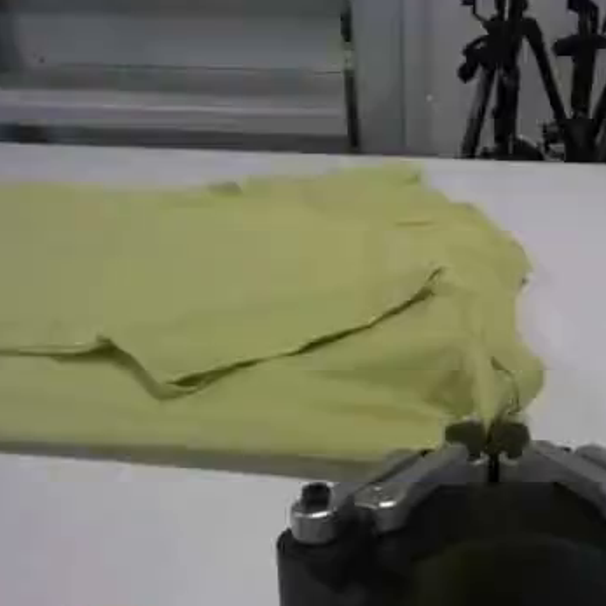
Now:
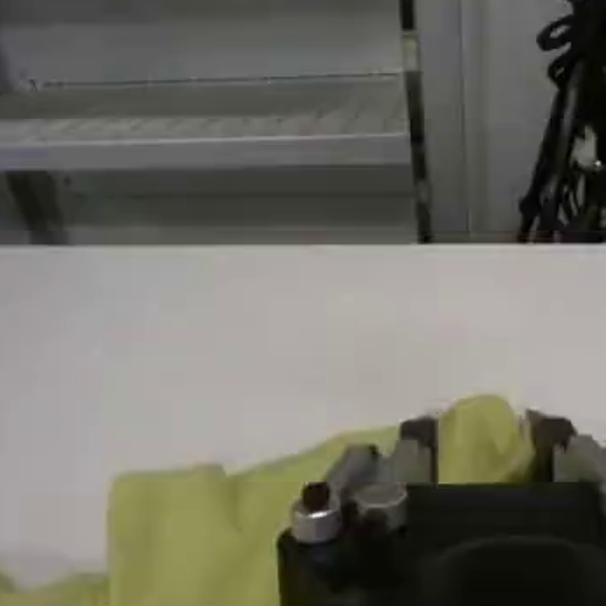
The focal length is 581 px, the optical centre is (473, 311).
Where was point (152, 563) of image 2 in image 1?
[164, 247]
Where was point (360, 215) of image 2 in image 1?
hidden
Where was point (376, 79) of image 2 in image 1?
[333, 75]
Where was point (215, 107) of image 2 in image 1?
[197, 87]
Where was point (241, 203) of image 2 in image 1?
hidden
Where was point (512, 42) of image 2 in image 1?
[450, 54]
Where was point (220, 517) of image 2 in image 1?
[197, 237]
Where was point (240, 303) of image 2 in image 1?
[211, 175]
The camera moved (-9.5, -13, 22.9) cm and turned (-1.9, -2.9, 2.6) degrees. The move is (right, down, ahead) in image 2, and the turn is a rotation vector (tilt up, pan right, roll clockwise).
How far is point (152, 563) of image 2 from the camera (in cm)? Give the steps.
Same point in image 1: (164, 247)
Lens distortion: small
Corrected for the turn = (164, 247) rotated by (1.9, 2.9, -2.6) degrees = (197, 242)
Disparity in y = 242 - 563 = -321 px
Pixels from centre = 242 - 311 = -69 px
Depth = (focal length * move down - pixels from centre * move ahead) / disparity = (581 * (-13) - (-69) * 22.9) / (-321) = (-7553 - (-1580.1)) / (-321) = -5972.9 / (-321) = 18.6 cm
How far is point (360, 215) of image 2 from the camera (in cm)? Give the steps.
Same point in image 1: hidden, so can't triangulate
Depth by eye: about 123.0 cm
